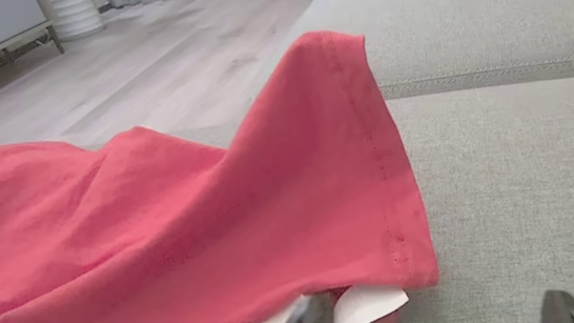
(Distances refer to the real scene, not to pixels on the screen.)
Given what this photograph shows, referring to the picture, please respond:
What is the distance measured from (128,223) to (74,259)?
3.0cm

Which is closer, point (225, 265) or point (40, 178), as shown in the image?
point (225, 265)

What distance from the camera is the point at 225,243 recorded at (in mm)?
228

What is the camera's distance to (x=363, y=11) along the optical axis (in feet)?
2.62

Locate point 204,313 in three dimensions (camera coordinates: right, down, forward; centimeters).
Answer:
(-3.4, 6.3, 22.3)

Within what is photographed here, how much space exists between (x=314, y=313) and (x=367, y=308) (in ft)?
0.31

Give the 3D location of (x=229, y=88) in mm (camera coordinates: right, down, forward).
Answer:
(-181, -238, 1960)

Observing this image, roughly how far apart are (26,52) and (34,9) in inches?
18.75

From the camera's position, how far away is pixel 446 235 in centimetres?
24.5

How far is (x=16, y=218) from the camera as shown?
33.7 cm

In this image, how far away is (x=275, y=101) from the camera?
213 mm

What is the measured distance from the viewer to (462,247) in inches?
9.25

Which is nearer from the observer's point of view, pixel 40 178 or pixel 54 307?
pixel 54 307

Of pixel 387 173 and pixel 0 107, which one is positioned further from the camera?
pixel 0 107

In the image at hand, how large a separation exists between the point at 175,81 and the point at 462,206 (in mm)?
2039

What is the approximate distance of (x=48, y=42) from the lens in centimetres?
355.1

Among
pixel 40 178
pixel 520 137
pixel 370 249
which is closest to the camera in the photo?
pixel 370 249

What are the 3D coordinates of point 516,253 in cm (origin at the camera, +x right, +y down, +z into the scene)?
(10.4, 4.0, 22.0)

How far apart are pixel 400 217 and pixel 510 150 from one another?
0.13m

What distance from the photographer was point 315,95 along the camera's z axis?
21.2cm

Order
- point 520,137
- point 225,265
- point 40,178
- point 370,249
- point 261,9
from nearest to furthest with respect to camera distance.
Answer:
point 370,249, point 225,265, point 520,137, point 40,178, point 261,9

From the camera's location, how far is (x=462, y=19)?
65.8 cm

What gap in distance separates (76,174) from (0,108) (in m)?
2.40
